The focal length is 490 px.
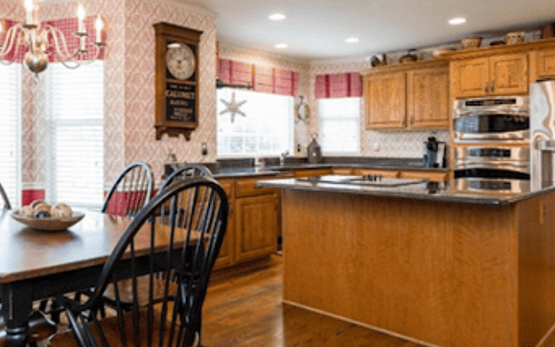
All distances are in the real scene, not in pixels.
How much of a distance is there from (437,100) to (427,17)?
1396mm

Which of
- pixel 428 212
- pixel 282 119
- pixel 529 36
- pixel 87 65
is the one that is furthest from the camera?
pixel 282 119

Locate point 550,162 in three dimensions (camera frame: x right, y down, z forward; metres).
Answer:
(2.53, -0.12, 4.86)

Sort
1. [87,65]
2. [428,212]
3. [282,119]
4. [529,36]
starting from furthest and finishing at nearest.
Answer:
[282,119] > [529,36] > [87,65] > [428,212]

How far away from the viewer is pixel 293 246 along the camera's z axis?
3575 mm

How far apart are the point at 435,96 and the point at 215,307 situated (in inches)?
152

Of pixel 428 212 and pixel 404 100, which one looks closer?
pixel 428 212

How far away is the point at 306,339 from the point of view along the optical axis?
302cm

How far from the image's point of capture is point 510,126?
510 centimetres

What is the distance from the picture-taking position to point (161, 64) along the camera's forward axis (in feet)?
13.4

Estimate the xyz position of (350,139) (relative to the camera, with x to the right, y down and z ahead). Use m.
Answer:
(1.02, -0.50, 7.09)

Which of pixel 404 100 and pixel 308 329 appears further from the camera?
pixel 404 100

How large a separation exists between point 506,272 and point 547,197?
73cm

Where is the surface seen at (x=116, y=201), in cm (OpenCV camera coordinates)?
(-133, 23, 398)

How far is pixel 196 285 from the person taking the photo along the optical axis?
178cm

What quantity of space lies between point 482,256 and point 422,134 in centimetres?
395

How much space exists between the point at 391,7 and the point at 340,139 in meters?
2.86

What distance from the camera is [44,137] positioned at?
161 inches

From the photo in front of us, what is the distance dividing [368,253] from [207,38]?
8.47 ft

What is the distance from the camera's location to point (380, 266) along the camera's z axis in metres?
3.15

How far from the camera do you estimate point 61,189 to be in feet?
13.4

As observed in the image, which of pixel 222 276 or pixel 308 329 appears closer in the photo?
pixel 308 329

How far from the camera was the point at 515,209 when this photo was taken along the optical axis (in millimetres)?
2613
